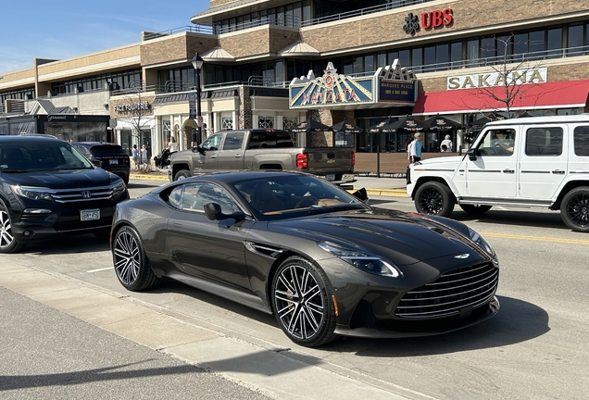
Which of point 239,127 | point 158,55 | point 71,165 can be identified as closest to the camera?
point 71,165

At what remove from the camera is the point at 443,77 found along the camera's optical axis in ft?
109

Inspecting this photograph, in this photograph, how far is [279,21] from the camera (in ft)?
154

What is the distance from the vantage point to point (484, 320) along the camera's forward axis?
5281 millimetres

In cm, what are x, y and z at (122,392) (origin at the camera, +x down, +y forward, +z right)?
(130, 413, -116)

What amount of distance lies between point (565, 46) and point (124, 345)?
3153 cm

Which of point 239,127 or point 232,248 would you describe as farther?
point 239,127

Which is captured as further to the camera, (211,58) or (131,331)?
(211,58)

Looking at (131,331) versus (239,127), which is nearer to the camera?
(131,331)

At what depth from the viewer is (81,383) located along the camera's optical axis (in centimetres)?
430

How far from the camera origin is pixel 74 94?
190 feet

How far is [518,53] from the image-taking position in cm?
3312

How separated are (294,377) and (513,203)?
8973mm

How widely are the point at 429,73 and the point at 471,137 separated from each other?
817 inches

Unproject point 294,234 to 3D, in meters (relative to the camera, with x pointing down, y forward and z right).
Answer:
(0.30, 5.30, 0.00)

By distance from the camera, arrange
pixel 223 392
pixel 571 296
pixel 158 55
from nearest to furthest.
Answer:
pixel 223 392
pixel 571 296
pixel 158 55

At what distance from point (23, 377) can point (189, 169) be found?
14.8 meters

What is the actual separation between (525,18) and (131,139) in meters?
31.0

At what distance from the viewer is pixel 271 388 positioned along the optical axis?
4117 mm

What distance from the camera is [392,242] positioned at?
200 inches

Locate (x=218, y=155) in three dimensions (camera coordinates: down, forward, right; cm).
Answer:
(-132, 1795, -225)

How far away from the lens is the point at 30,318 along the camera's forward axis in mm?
5934

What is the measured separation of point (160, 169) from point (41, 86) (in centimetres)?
3997
